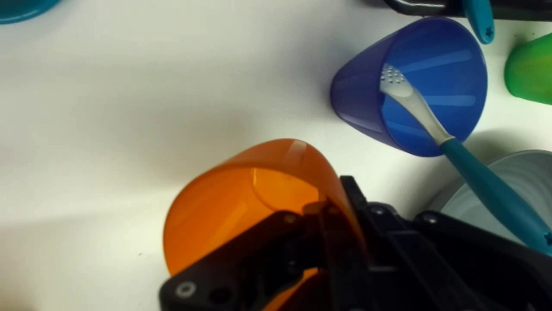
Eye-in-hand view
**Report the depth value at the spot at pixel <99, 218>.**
20.8 cm.

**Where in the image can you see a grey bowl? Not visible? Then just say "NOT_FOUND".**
<524, 177>

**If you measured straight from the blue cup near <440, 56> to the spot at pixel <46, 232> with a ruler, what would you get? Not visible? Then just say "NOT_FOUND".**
27.4 cm.

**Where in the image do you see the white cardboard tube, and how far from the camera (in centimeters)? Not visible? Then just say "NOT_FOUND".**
NOT_FOUND

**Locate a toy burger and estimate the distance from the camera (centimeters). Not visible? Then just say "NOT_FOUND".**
NOT_FOUND

